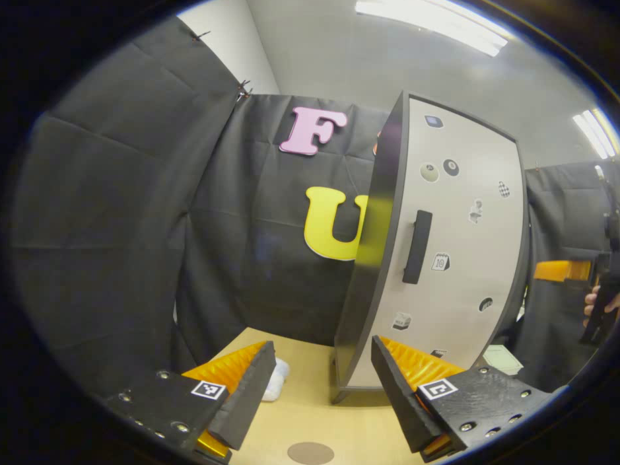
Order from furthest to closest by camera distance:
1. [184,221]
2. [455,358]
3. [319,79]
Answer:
[319,79] > [184,221] > [455,358]

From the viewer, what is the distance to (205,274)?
84.6 centimetres

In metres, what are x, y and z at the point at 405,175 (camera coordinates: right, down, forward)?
(0.184, -0.128, 0.369)

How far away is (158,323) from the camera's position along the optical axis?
2.082ft

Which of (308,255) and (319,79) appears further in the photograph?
(319,79)

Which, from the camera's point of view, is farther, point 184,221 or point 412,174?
point 184,221

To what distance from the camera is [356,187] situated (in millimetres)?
886

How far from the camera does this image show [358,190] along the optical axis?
34.82 inches

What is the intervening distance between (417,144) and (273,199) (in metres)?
0.64

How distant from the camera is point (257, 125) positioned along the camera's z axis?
90.6 centimetres

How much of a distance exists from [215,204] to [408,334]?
34.93 inches

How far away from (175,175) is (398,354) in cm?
92.0

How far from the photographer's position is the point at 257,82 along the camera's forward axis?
146.3 centimetres

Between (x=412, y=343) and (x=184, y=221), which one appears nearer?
(x=412, y=343)

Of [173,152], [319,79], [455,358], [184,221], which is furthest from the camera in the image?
[319,79]

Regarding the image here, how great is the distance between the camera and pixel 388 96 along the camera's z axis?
5.596 feet

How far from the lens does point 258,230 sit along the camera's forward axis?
0.87 m

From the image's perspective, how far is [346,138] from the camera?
0.92 metres

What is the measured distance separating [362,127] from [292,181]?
1.612ft

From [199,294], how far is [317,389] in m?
0.67

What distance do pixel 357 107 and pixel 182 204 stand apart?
103.2 centimetres

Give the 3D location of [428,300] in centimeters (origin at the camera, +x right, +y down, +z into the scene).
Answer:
(24.0, 15.7, 36.2)

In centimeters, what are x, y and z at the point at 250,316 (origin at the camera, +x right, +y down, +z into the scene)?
(-27.6, 42.9, 86.6)
